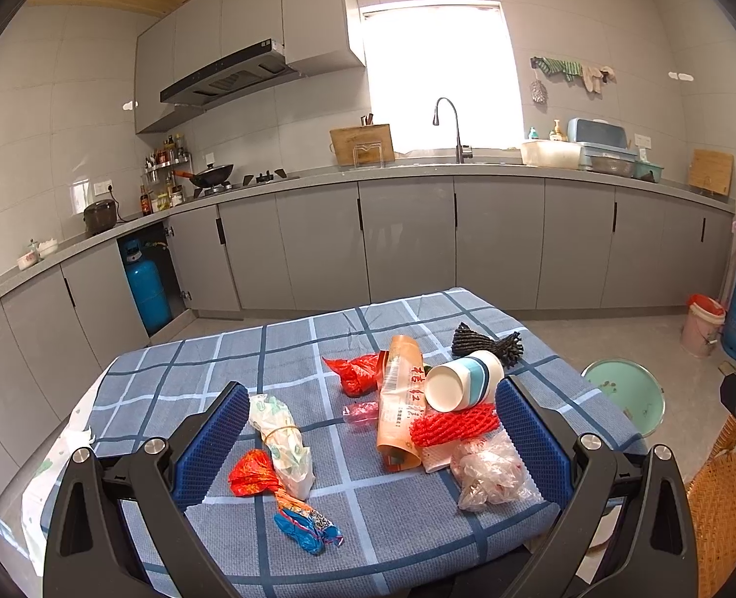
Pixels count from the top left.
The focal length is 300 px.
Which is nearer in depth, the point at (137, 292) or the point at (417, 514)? The point at (417, 514).
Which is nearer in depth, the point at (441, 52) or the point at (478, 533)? The point at (478, 533).
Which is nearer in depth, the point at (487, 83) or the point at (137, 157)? The point at (487, 83).
